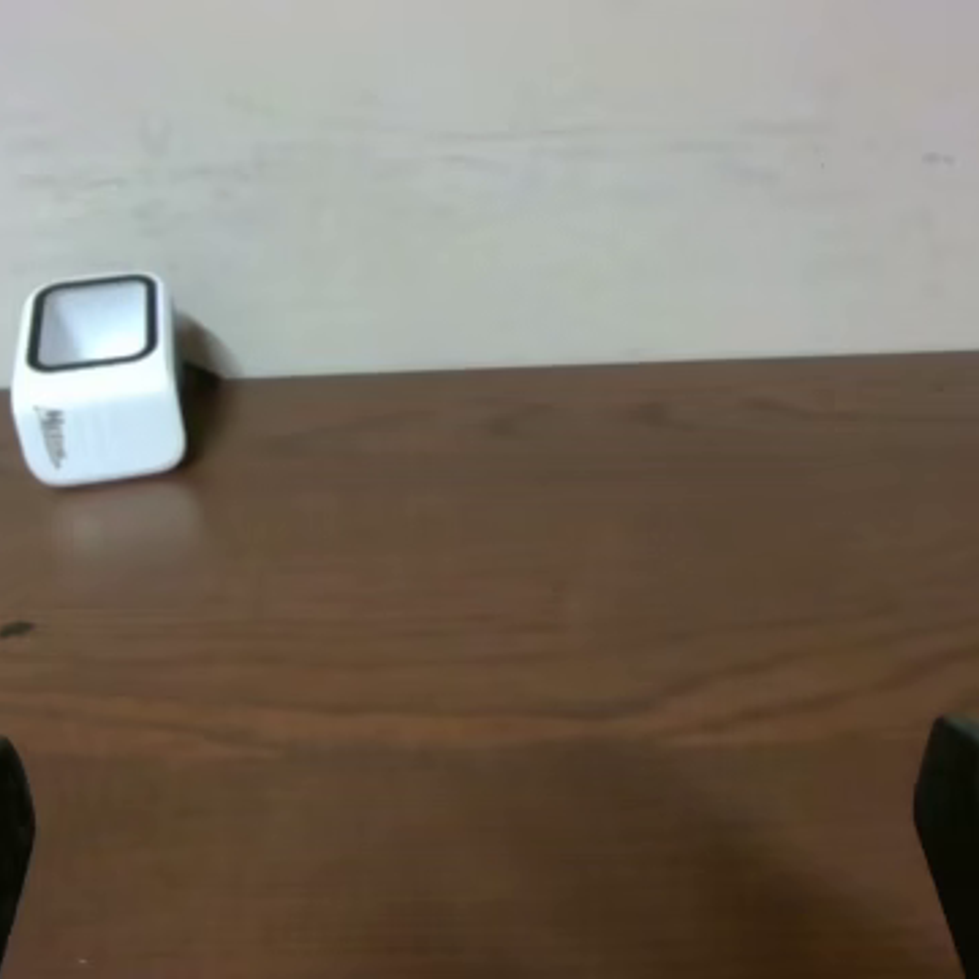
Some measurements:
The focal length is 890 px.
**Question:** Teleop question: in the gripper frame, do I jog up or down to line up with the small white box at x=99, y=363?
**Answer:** For pointing at the small white box at x=99, y=363, the required vertical shift in the end effector's frame is down.

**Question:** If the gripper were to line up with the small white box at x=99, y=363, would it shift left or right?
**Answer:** Relative to the gripper, the small white box at x=99, y=363 is on the left.

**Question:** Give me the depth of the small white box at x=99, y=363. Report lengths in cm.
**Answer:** Seen from the camera, the small white box at x=99, y=363 lies at a depth of 48.0 cm.

